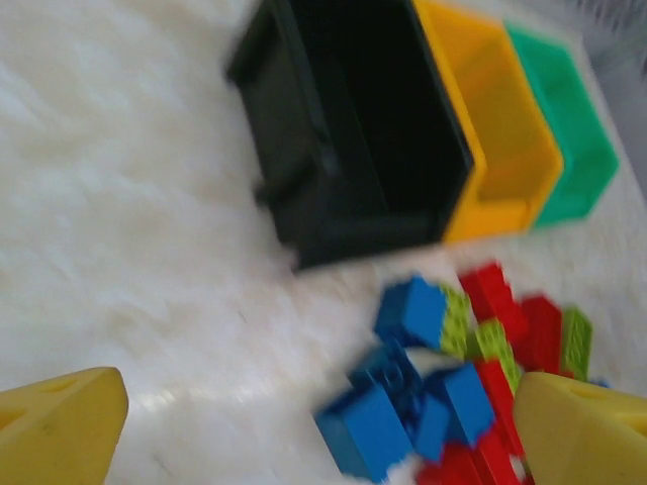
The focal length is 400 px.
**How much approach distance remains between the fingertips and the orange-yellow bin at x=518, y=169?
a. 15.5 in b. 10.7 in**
b. 10.7 in

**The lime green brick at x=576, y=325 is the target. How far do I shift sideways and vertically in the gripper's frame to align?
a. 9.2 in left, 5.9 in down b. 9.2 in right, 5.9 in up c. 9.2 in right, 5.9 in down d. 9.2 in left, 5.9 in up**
c. 9.2 in right, 5.9 in down

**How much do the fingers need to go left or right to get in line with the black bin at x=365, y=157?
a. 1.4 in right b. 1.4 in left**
a. 1.4 in right

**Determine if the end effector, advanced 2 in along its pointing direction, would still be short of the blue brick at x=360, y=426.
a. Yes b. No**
a. Yes

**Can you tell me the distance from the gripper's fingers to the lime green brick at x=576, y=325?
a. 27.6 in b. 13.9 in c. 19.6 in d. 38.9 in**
b. 13.9 in

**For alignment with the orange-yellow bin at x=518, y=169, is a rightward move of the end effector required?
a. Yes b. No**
a. Yes

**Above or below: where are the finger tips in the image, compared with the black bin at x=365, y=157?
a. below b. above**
a. below

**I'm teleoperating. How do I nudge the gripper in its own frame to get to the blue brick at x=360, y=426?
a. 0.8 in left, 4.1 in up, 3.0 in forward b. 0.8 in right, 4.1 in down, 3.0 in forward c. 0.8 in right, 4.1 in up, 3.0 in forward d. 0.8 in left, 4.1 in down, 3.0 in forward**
b. 0.8 in right, 4.1 in down, 3.0 in forward

